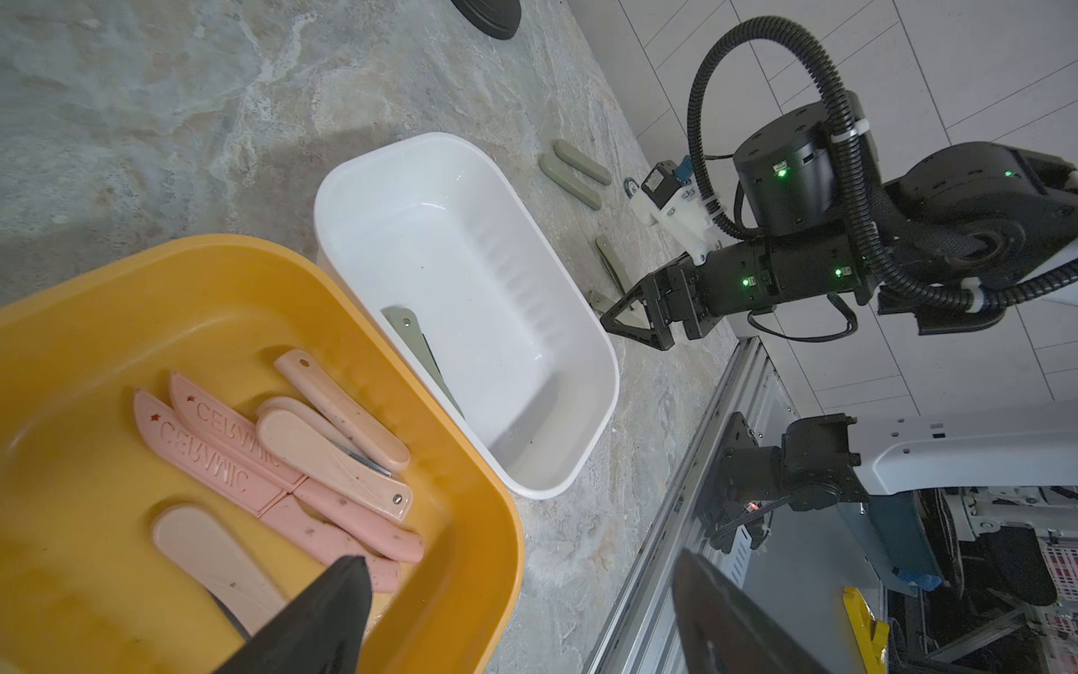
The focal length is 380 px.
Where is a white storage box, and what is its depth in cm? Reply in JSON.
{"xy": [432, 242], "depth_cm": 31.5}
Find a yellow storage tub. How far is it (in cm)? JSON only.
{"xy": [204, 305], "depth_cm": 20.1}
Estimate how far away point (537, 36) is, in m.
0.499
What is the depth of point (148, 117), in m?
0.222
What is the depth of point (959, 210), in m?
0.202
